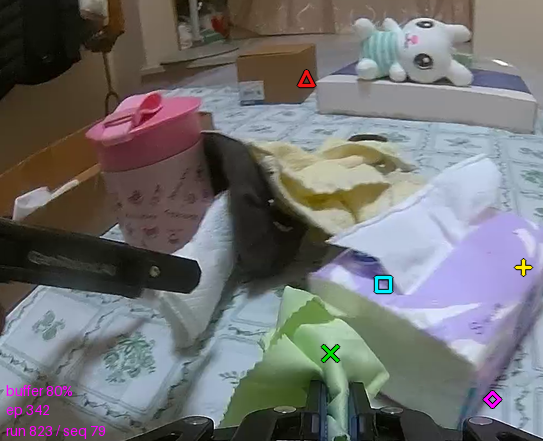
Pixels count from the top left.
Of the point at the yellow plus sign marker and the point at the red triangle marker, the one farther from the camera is the point at the red triangle marker.
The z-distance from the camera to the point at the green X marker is 130 millimeters.
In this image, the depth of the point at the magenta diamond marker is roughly 182 millimeters.
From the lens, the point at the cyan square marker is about 181 millimeters away.
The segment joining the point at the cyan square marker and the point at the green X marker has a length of 61 millimeters.
